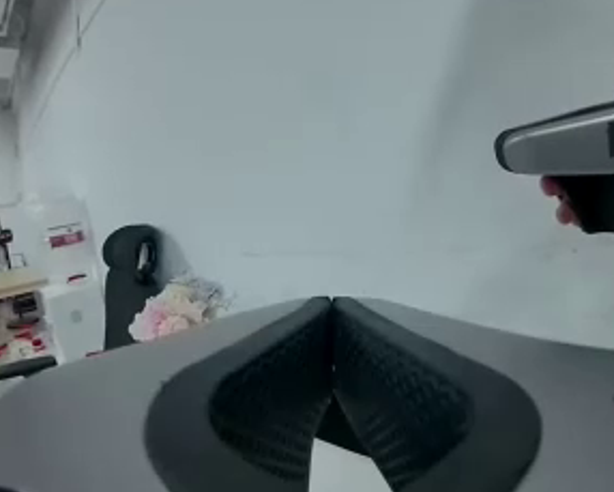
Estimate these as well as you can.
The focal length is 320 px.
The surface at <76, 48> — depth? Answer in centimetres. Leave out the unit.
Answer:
140.1
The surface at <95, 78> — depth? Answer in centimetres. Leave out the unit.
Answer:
124.5
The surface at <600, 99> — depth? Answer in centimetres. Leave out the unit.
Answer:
27.0
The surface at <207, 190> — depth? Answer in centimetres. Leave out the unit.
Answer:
80.5
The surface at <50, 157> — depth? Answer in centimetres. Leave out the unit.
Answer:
213.8
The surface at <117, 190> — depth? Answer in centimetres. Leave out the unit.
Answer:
124.0
